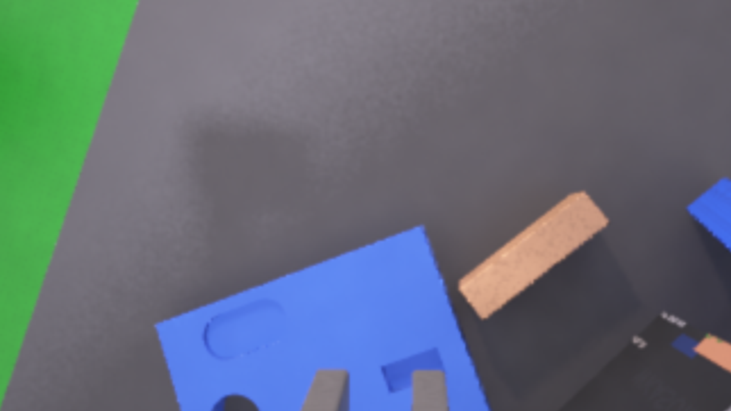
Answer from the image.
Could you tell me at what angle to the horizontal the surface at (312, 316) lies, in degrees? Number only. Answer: 0
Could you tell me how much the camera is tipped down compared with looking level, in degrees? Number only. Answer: 78
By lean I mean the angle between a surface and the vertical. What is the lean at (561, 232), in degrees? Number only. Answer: 89
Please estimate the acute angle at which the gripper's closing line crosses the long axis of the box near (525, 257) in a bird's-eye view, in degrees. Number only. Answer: 39
